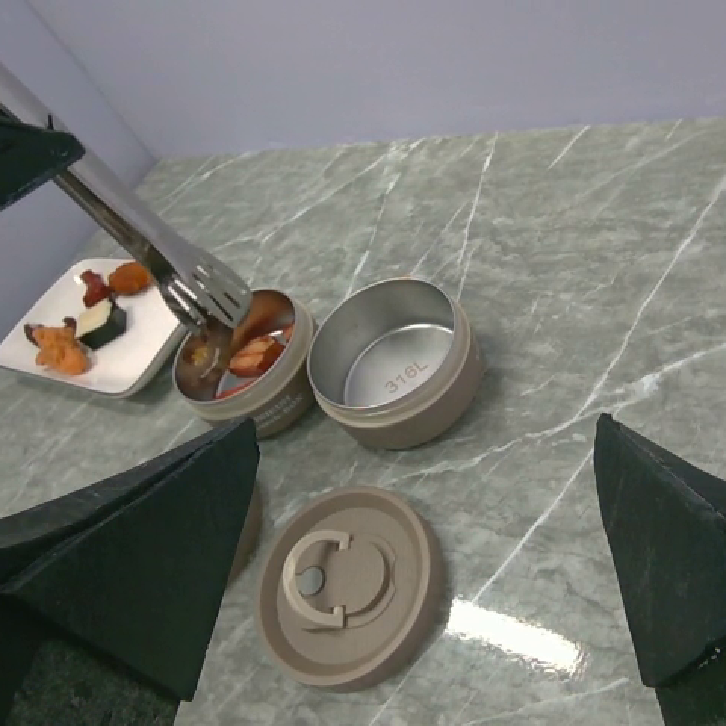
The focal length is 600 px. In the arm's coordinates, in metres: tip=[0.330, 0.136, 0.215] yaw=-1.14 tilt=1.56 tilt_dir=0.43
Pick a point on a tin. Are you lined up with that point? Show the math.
Tin: at (260, 406)
Spot straight below the gripper: (580, 639)
Error right in the image ≈ -0.194 m
Error up in the image ≈ 0.159 m
Image right, in the arm's axes = (cos(yaw), sin(yaw)) = (cos(-1.14), sin(-1.14)) = (0.418, -0.909)
Image up, in the arm's axes = (-sin(yaw), cos(yaw)) = (0.909, 0.418)
Move = error right × image right + error up × image up = -0.194 × (0.418, -0.909) + 0.159 × (0.909, 0.418) = (0.063, 0.243) m
New position = tip + move = (0.330, 0.136) + (0.063, 0.243) = (0.393, 0.379) m
Distance to move = √(0.063² + 0.243²) = 0.251 m
Lined up (within 0.02 m)? 0.251 ≥ 0.02, so no
